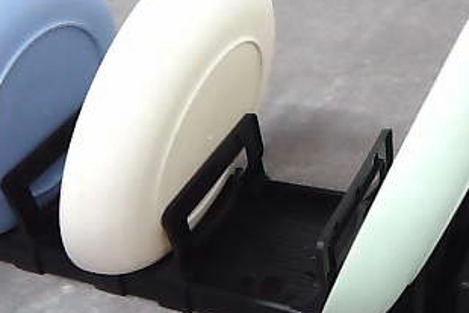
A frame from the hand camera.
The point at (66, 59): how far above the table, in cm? It's 11.6 cm up.
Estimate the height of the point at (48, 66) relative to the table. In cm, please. It's 12.1 cm up.
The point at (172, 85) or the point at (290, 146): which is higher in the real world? It's the point at (172, 85).
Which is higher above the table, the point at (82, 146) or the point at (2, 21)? The point at (2, 21) is higher.
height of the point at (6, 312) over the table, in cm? Its height is 0.0 cm.
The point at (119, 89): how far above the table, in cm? Its height is 16.0 cm.
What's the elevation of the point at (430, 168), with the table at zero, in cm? Its height is 15.1 cm.
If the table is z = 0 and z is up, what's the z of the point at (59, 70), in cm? Its height is 11.3 cm.
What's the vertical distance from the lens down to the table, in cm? It's 30.5 cm up.
